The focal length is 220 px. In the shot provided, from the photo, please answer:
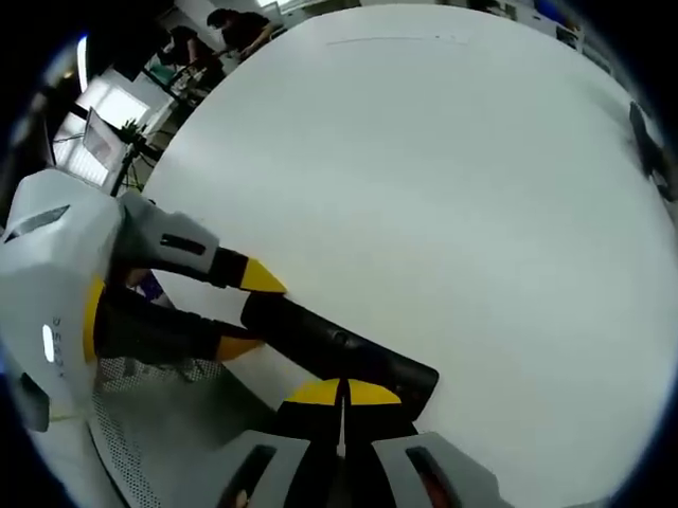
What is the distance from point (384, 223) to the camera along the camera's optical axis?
6.53 inches

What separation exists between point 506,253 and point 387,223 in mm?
95

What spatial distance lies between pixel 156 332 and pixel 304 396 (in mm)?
99

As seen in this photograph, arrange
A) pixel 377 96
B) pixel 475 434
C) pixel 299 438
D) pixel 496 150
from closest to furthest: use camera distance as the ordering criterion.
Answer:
pixel 299 438 → pixel 475 434 → pixel 496 150 → pixel 377 96

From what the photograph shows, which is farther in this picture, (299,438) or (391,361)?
(391,361)

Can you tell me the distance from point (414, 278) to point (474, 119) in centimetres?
18.0

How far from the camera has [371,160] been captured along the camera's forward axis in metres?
0.18

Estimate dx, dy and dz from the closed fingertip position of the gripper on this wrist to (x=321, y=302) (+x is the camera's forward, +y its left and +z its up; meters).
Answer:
(0.042, 0.026, 0.033)

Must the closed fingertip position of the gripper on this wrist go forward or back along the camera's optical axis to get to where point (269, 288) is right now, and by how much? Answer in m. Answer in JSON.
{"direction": "forward", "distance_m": 0.033}

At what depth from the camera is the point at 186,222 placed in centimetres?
10.0

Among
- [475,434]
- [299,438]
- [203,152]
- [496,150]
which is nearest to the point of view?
[299,438]

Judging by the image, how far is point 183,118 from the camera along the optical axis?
124.7 centimetres

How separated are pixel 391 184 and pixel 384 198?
0.57 inches

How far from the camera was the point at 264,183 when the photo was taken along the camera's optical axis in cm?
22.4

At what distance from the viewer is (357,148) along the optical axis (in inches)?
7.52

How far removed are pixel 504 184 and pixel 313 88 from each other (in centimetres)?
29.2

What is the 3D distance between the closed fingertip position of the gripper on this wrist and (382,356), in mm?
19

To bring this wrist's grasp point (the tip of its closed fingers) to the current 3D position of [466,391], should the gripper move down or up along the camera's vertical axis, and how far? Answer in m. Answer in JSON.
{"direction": "down", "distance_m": 0.025}

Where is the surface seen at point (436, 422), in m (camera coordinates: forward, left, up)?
(0.120, -0.067, -0.105)

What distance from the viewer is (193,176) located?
305 mm

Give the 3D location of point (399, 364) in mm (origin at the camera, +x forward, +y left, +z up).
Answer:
(132, -38, -59)

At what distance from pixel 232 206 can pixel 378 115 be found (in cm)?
19.5

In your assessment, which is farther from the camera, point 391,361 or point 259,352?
point 259,352

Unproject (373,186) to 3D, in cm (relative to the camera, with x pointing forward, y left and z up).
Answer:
(17.6, -2.7, 7.2)

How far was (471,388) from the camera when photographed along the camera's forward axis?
118mm

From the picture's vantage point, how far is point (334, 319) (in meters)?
0.16
